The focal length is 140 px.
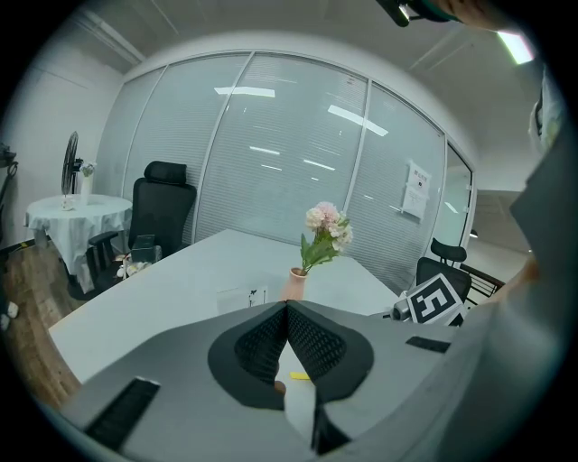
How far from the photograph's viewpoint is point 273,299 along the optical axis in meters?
0.37

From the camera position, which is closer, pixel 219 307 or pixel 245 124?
pixel 219 307

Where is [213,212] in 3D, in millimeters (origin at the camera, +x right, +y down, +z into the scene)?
(-581, -138, 960)

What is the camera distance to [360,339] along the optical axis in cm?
4.6

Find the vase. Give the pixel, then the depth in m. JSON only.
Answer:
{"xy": [293, 284], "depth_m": 0.302}

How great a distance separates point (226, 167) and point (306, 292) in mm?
973

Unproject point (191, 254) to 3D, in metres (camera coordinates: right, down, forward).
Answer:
(-0.394, 0.095, 0.478)

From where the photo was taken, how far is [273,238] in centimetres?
100.9

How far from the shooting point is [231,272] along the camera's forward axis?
451 millimetres

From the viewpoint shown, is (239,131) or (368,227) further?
(368,227)

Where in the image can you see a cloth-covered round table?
(62, 217)

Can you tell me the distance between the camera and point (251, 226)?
0.99 m

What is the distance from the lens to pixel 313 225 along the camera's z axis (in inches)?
11.00

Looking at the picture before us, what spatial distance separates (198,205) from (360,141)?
4.458ft

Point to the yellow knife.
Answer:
(298, 376)

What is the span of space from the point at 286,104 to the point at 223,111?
49.6 cm

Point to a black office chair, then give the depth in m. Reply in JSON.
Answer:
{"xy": [163, 210], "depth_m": 0.789}

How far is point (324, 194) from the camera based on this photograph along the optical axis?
37.61 inches

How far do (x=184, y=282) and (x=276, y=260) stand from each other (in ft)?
1.36

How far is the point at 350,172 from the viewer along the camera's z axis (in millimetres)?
928

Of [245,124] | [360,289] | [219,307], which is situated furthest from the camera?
[245,124]
